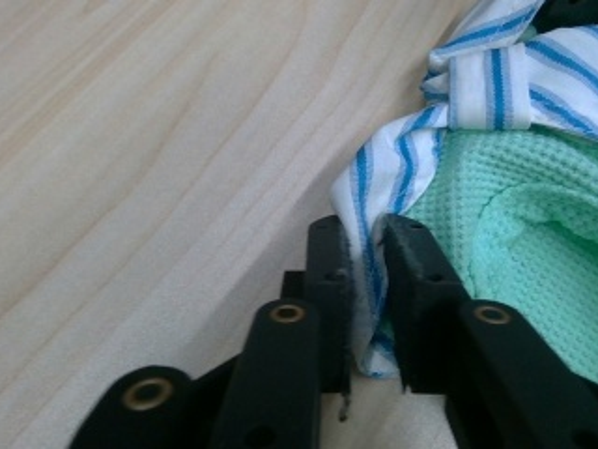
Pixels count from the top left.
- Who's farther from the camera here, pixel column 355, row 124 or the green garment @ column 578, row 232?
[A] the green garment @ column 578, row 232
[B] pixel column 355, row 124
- B
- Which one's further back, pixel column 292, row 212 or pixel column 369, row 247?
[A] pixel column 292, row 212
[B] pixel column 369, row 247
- A
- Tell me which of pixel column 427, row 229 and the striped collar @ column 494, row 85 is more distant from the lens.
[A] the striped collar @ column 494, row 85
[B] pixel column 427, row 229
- A
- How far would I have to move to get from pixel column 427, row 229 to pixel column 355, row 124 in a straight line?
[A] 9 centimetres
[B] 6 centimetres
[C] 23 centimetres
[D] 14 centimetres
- B
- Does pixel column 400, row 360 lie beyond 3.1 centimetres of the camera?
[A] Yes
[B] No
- A
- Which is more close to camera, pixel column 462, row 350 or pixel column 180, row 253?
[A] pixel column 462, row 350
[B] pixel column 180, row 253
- A
